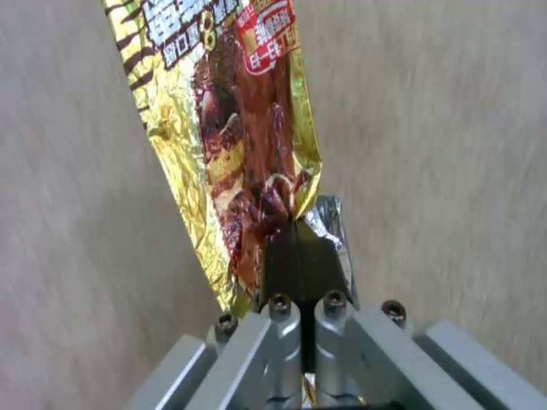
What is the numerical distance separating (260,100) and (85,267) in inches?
4.95

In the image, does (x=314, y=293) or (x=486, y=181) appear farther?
(x=486, y=181)

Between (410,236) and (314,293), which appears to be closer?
(314,293)

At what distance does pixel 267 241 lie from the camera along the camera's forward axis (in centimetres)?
13.1

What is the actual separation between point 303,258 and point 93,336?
0.411 ft

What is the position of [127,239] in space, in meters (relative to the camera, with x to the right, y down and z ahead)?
(-0.089, 0.017, 0.171)

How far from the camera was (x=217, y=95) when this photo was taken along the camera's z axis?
12.8cm

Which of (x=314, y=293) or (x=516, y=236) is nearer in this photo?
(x=314, y=293)

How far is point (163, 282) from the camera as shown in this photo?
6.61 inches

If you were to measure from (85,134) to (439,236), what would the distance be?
0.255m

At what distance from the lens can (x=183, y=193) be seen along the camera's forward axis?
12.9 cm

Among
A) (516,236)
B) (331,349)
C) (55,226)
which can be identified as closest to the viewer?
(331,349)

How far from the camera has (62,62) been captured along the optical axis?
195mm

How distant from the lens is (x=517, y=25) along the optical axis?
29.7cm

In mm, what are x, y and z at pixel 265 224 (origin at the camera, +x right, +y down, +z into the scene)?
(-4, 8, 132)

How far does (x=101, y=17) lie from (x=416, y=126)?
10.21 inches

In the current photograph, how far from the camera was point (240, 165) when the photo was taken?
0.431 ft

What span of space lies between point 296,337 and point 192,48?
101mm

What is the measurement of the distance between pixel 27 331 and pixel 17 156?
0.268 feet

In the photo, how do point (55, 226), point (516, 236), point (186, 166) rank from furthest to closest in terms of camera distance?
point (516, 236) → point (55, 226) → point (186, 166)

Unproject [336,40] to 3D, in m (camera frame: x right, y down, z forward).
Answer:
(0.055, -0.106, 0.246)

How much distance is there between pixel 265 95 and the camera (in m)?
0.130

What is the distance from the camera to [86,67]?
7.78 inches
